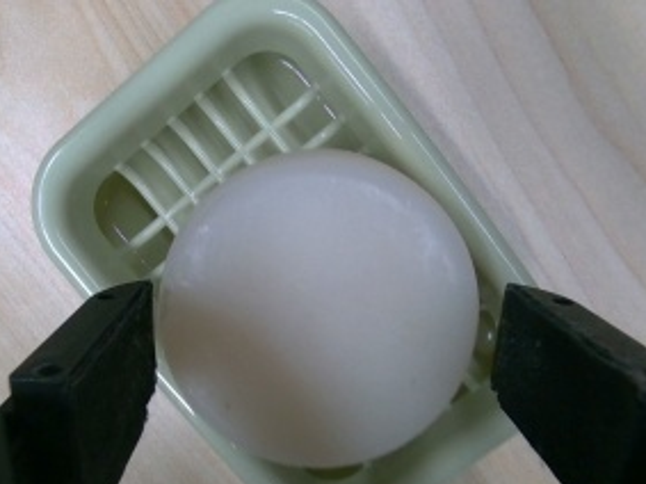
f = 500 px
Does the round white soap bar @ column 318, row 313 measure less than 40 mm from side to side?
No.
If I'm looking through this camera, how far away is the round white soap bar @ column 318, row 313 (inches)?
About 3.7 in.
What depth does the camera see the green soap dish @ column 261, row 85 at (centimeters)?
About 12.9 cm.
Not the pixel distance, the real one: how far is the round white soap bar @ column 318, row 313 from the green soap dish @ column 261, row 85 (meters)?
About 0.068 m.
